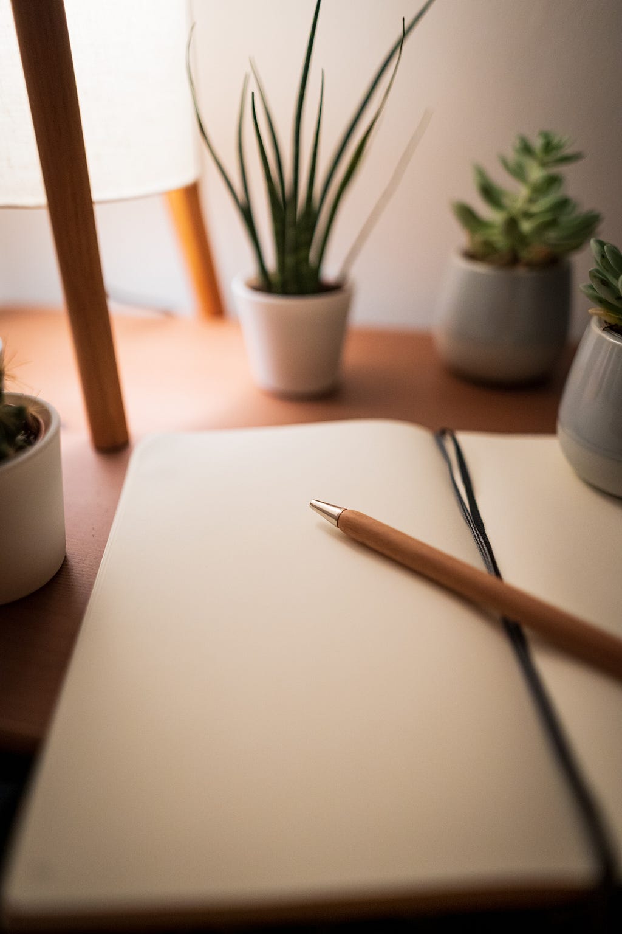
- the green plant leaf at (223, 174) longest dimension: 15.7 cm
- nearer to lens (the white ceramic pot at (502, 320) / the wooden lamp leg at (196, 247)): the white ceramic pot
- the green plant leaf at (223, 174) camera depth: 43.5 cm
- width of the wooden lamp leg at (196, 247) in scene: 2.0 cm
